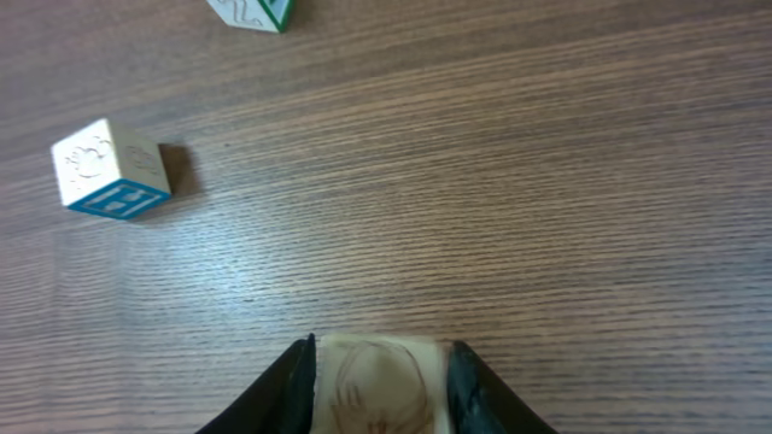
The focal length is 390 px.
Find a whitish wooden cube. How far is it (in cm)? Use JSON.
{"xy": [111, 175], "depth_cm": 15.9}
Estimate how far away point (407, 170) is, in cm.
16.7
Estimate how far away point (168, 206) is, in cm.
18.7
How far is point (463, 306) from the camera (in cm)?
15.2
